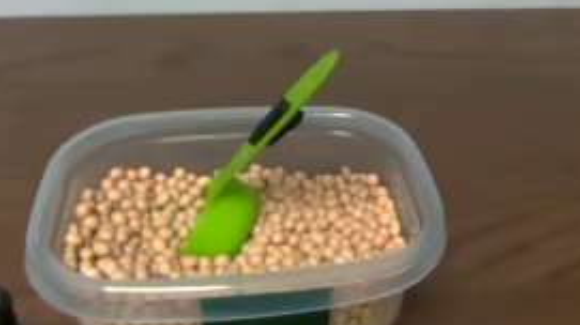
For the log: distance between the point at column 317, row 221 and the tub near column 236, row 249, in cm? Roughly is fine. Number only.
4
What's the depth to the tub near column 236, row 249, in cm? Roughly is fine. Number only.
30
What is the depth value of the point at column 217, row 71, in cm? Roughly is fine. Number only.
52
